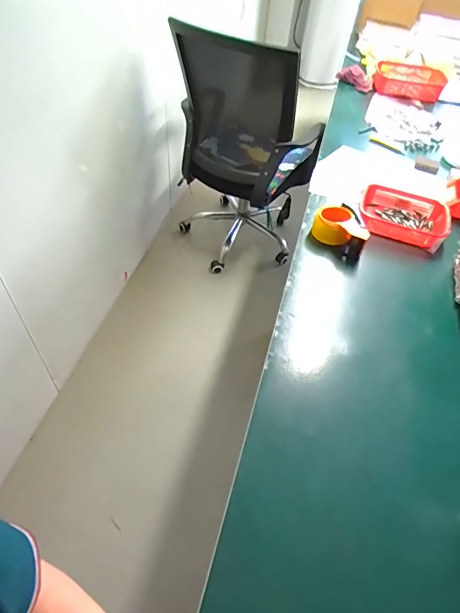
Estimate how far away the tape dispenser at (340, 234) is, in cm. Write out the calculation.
Edge pixels: (315, 212), (364, 246)
True size ≈ 14.1 cm
Size in the image = sqrt((364 - 315)^2 + (246 - 212)^2) = 60 px
Focal length ≈ 400 px
Depth = focal length * true size / size in the image = 400 * 14.1 / 60 = 94.0 cm
